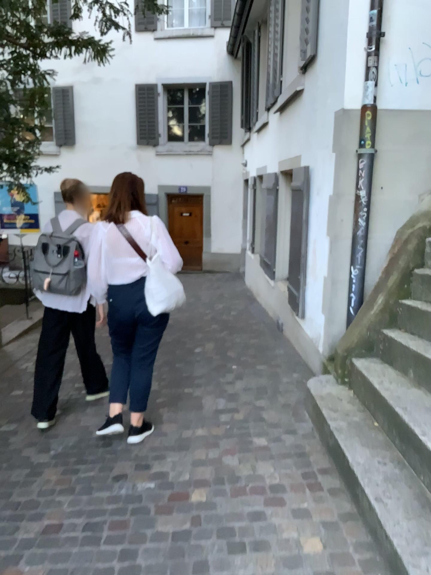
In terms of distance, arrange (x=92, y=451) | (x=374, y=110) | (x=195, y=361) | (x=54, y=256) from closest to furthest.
(x=92, y=451), (x=54, y=256), (x=374, y=110), (x=195, y=361)

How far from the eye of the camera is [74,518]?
7.58 ft

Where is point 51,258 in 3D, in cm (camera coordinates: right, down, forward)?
(-107, -15, 317)

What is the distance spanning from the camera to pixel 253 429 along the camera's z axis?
318 cm

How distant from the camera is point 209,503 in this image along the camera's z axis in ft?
7.84

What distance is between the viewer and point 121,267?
113 inches

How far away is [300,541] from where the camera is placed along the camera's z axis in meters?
2.09

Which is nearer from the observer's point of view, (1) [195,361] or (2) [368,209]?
(2) [368,209]

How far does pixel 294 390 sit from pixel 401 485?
1619 millimetres

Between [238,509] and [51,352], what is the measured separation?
67.3 inches

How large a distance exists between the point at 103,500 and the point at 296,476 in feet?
3.34

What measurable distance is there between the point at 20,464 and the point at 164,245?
1.54 metres

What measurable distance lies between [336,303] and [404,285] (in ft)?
2.25

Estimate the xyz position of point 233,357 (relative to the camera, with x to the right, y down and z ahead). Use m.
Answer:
(0.19, 0.76, 4.80)

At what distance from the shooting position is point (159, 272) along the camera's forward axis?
2.77 meters

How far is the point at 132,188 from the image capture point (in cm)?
278

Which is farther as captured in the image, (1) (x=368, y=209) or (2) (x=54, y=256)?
(1) (x=368, y=209)

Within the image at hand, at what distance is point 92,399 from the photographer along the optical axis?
3.78 meters

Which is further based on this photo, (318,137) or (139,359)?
(318,137)

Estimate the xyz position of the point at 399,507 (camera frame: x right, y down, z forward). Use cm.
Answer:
(80, 97, 207)

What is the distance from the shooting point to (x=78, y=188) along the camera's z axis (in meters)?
3.34

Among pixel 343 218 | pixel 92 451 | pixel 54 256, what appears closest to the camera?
pixel 92 451

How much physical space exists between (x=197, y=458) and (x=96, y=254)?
4.57 ft
